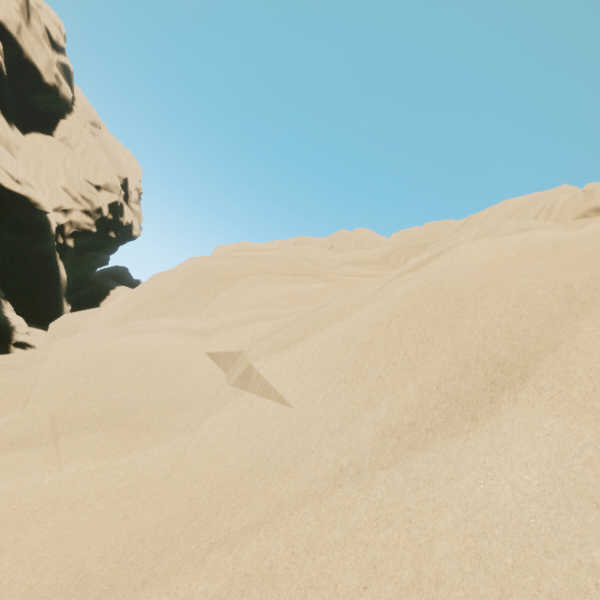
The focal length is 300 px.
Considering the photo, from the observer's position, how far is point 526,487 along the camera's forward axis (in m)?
1.04

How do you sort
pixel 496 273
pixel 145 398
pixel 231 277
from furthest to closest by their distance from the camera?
pixel 231 277
pixel 145 398
pixel 496 273

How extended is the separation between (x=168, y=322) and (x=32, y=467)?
2.76 meters

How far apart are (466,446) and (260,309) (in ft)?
12.2

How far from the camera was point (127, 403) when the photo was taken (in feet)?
9.67

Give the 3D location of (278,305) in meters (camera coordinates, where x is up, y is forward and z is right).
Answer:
(-0.09, 4.99, -0.35)

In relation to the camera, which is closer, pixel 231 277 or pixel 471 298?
pixel 471 298

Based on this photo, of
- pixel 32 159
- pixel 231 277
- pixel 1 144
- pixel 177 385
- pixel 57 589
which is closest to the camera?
pixel 57 589

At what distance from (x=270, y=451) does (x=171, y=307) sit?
4.83 meters

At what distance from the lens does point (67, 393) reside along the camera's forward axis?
308 centimetres

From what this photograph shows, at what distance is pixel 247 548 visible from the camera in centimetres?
120

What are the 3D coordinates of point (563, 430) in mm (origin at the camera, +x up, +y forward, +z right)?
(-515, 1182, 1039)

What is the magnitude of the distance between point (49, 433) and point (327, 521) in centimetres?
281

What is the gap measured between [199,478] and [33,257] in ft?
166

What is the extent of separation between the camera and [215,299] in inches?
217

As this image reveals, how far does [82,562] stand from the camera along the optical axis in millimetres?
1508

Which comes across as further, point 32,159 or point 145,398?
point 32,159

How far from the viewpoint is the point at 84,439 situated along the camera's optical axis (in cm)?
251

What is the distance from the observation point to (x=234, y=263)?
666 centimetres

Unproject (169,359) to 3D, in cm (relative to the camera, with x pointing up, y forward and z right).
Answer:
(-71, 359, -157)

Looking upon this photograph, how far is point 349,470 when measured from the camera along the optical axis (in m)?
1.40

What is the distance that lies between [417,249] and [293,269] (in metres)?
3.06

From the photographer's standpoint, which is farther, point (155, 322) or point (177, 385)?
point (155, 322)
